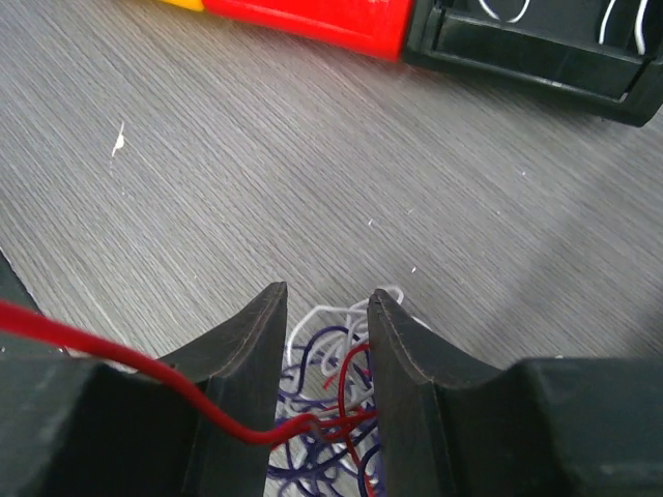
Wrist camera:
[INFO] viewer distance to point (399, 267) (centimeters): 21.2
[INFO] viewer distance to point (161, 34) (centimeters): 26.7
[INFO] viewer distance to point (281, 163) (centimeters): 23.5
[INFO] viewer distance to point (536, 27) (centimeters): 22.8
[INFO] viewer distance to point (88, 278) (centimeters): 23.6
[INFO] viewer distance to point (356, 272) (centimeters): 21.5
